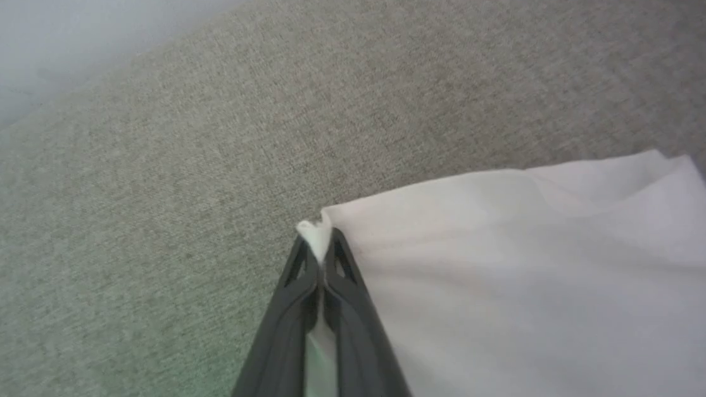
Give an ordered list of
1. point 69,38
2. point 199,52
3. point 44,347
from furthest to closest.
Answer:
point 69,38, point 199,52, point 44,347

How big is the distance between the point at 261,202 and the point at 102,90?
103 millimetres

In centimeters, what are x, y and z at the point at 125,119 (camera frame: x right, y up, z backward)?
(-10.0, 3.5, -12.8)

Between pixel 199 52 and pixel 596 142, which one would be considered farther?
pixel 199 52

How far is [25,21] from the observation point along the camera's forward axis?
0.612ft

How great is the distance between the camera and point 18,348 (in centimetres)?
10.0

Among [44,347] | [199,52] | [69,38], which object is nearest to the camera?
[44,347]

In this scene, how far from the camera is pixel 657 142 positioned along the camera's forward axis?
103 mm

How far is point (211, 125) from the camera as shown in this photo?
0.12 meters

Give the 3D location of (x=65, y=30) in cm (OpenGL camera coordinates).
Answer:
(-21.1, 12.4, -20.4)

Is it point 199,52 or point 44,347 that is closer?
point 44,347

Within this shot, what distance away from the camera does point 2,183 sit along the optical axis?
12.4cm

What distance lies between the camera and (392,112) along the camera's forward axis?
115 mm

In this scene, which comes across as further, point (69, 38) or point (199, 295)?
point (69, 38)

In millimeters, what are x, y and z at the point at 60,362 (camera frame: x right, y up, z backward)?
(-100, -57, -97)

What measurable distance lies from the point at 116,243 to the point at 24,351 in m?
0.05

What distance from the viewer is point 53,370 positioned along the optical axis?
9.7 cm

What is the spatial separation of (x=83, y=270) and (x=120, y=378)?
0.04 m

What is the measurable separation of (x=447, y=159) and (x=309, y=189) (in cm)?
4.8

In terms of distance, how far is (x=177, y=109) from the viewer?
126 millimetres

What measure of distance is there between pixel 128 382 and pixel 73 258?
52 mm

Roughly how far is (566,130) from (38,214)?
0.667ft

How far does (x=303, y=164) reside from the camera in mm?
112
